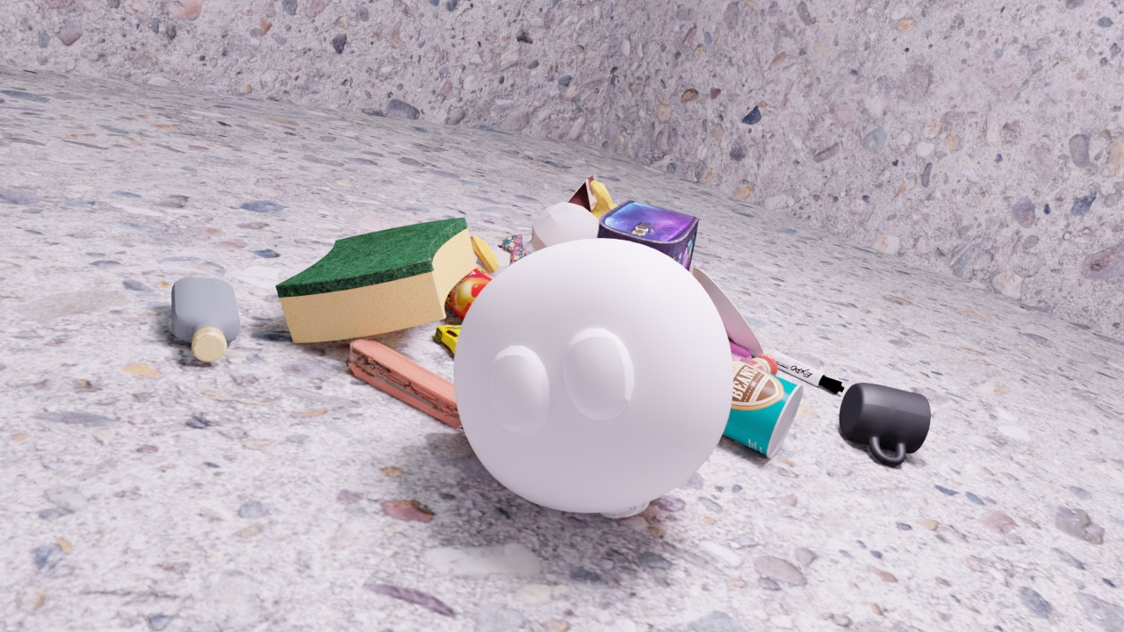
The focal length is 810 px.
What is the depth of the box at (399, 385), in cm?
91.8
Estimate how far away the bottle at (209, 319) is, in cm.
93.3
